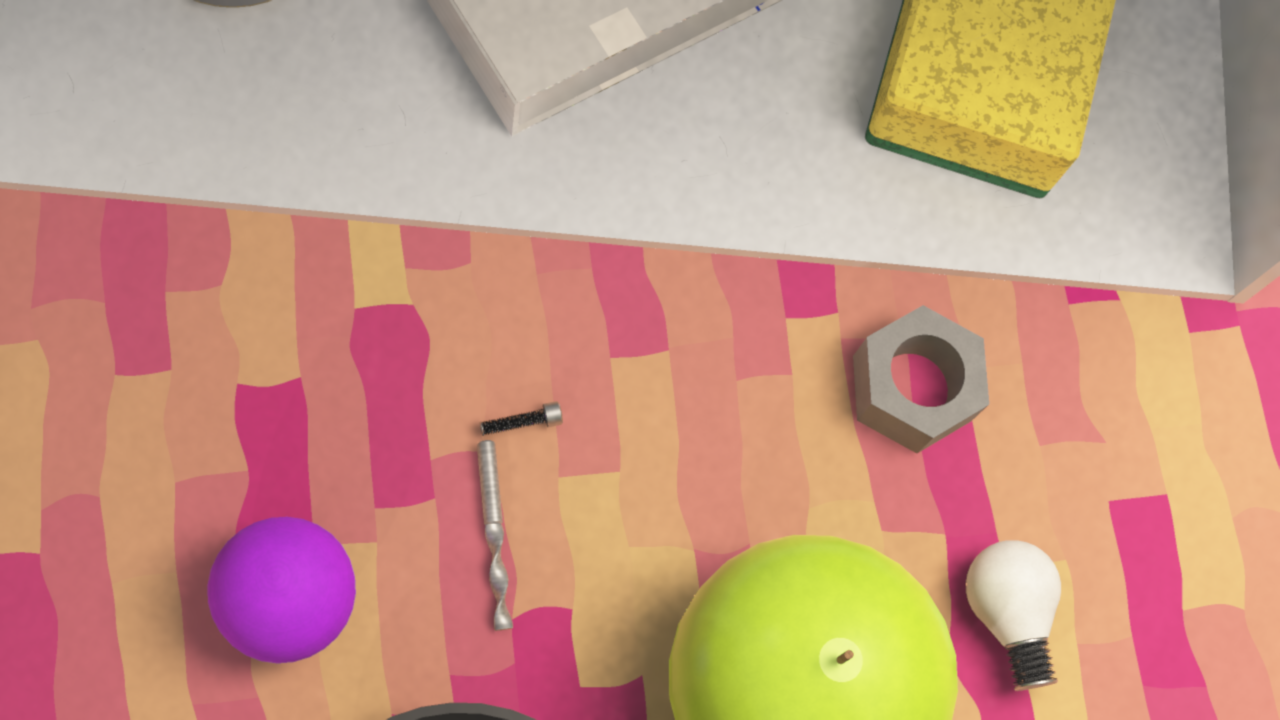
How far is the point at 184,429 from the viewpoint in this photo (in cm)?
55.5

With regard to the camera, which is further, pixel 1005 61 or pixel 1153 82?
pixel 1153 82

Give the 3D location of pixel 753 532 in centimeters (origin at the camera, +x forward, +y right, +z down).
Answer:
(56.5, 3.6, 5.5)

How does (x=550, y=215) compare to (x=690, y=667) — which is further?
(x=550, y=215)

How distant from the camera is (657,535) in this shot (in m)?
0.56

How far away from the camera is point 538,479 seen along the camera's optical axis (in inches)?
22.15

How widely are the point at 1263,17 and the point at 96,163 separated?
390 millimetres

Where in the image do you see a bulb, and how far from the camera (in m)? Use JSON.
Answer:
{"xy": [1017, 605], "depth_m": 0.540}

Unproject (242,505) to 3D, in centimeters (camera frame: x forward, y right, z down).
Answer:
(55.0, -12.3, 4.5)

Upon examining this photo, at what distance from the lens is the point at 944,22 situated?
58.2 centimetres

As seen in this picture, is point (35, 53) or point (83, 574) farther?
point (35, 53)

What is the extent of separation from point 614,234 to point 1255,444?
0.740 feet

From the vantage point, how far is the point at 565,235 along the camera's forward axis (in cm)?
58.4

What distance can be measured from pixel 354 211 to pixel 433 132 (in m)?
0.04

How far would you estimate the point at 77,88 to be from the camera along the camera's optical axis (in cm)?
57.9

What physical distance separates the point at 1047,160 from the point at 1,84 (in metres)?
0.34

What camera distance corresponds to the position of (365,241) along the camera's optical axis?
58.0 centimetres

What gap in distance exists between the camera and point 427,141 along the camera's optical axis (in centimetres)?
58.7

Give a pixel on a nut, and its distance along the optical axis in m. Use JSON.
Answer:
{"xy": [940, 349], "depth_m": 0.578}
